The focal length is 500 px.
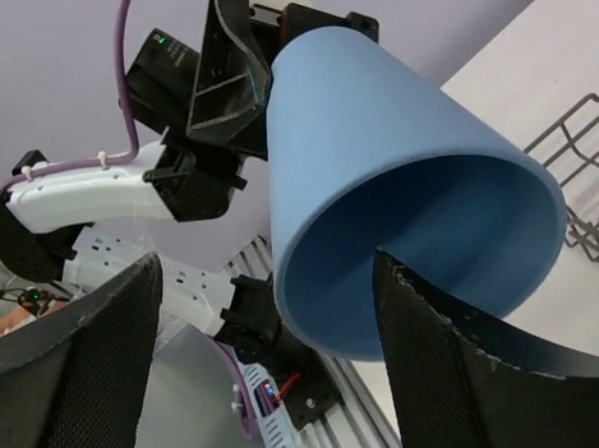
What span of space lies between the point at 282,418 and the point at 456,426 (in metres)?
0.600

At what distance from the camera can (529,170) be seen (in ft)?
0.418

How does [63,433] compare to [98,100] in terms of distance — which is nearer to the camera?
[63,433]

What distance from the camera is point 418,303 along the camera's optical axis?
10.6 cm

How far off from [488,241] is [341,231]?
5.1 cm

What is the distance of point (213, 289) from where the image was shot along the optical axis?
598mm

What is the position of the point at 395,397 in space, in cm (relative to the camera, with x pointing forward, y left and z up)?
(12.8, -2.4, -4.3)

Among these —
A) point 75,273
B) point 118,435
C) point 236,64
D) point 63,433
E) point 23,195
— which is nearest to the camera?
point 63,433

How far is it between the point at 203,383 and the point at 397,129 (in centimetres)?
73.7

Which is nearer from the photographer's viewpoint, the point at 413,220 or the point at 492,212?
the point at 492,212

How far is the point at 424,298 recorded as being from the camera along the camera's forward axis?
10.8 cm

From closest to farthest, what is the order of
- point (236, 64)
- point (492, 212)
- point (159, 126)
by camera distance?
point (492, 212) < point (236, 64) < point (159, 126)

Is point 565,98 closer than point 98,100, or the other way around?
point 565,98

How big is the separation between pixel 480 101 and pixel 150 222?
0.590 meters

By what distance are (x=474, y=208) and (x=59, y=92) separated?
721mm

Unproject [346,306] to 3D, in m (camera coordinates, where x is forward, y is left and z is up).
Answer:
(0.167, -0.015, -0.027)

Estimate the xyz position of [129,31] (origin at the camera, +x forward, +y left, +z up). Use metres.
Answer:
(0.725, 0.257, 0.292)

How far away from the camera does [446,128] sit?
0.415 ft

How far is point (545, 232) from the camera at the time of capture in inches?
5.64

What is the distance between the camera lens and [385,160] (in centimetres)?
11.8

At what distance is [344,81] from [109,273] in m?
0.443

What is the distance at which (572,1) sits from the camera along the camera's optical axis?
80.1cm

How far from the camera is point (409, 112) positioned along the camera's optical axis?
0.448 feet
